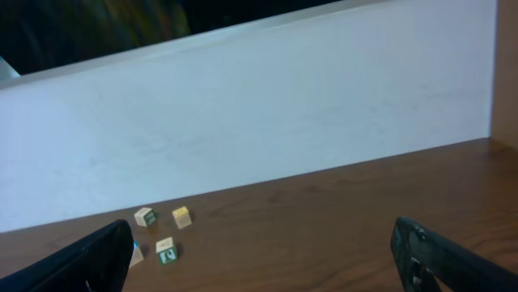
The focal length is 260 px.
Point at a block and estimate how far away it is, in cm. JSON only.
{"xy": [166, 251], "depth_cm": 46.0}
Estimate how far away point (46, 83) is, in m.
0.580
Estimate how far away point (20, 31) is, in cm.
64.2
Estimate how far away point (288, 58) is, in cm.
57.4
